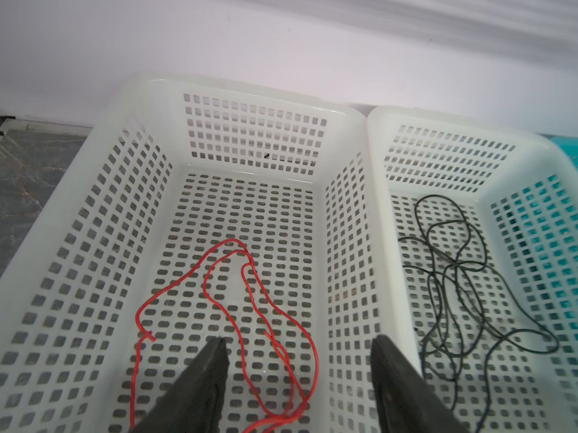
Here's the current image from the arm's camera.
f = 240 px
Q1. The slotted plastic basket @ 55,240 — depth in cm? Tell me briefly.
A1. Roughly 17.7 cm from the viewpoint.

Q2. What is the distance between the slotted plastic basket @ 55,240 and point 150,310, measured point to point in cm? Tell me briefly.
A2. Straight line: 10.4 cm.

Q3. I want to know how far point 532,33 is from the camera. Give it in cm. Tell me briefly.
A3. 26.1 cm or so.

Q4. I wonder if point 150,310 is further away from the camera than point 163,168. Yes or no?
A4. No

